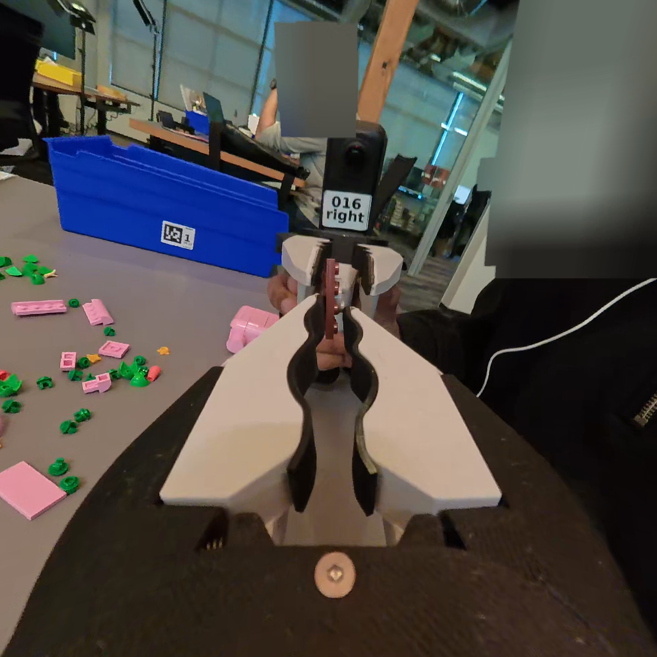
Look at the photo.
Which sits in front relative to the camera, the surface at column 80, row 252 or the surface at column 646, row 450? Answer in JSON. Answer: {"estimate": "surface at column 646, row 450"}
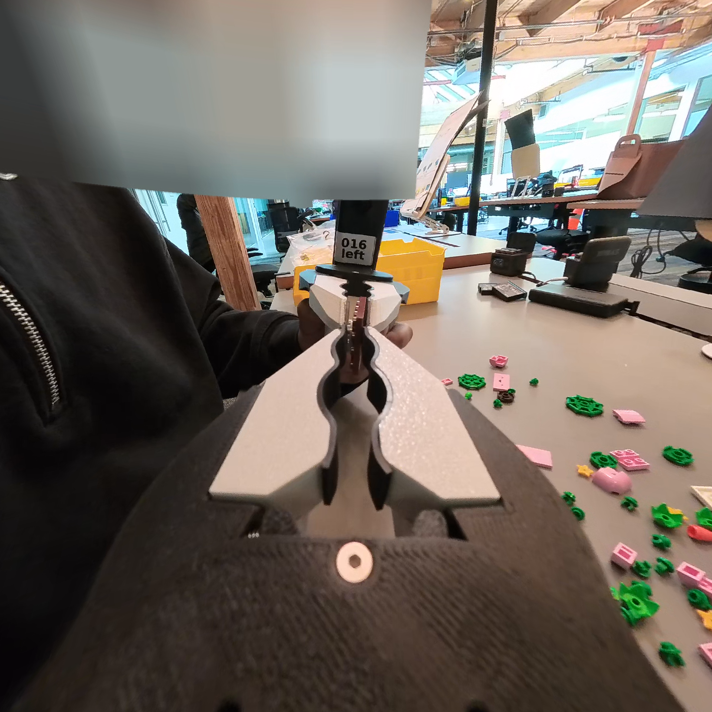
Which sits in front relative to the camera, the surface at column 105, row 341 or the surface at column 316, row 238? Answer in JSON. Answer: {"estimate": "surface at column 105, row 341"}
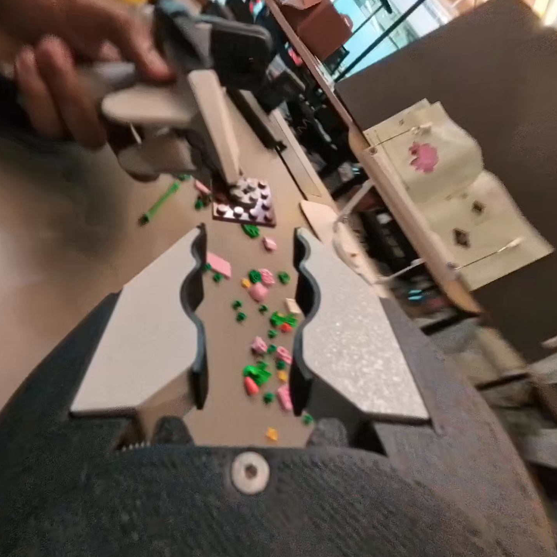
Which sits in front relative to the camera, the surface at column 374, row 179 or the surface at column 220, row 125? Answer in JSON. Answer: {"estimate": "surface at column 220, row 125"}
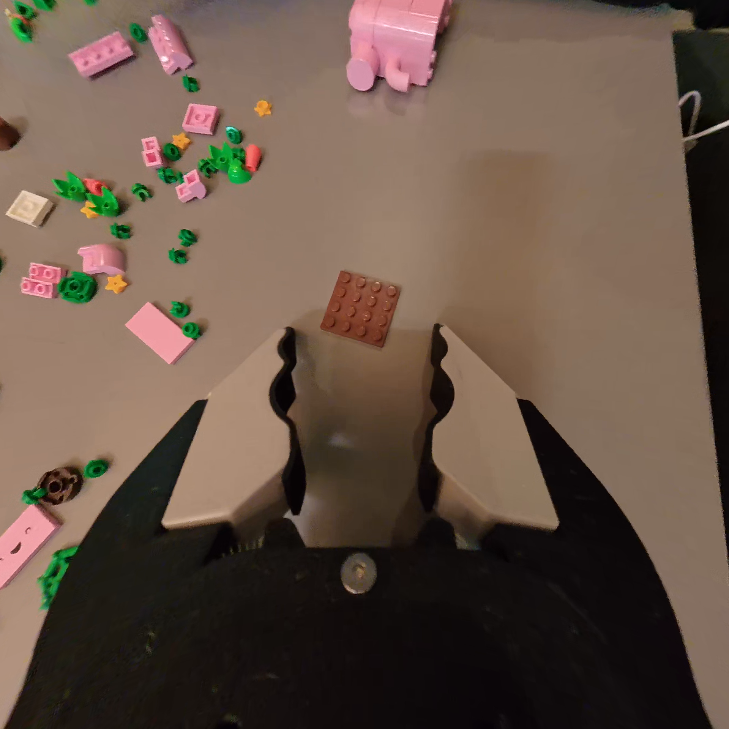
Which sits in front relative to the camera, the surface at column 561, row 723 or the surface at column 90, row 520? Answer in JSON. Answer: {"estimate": "surface at column 561, row 723"}
